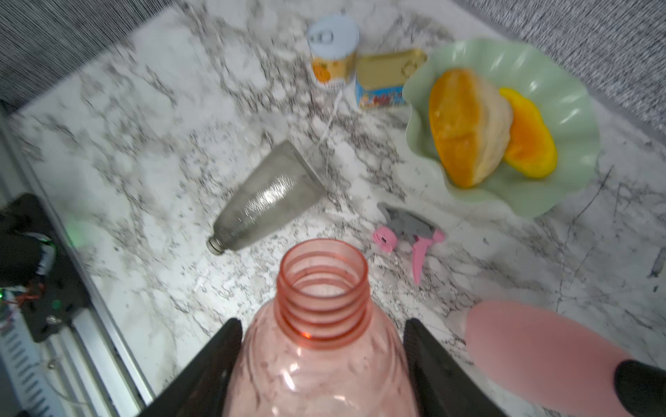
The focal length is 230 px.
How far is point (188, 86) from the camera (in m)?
0.40
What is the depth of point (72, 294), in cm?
30.6
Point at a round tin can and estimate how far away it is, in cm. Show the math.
Location: (334, 35)
Edges: (311, 54), (356, 50)
Span in pixels = sqrt((356 - 311)^2 + (54 - 50)^2) = 45 px
Actual span: about 6.4 cm
Depth = focal length * actual span / span in pixels = 230 * 6.4 / 45 = 32.7 cm
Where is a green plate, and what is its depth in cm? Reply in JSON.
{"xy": [512, 64], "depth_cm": 32.0}
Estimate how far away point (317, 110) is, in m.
0.38
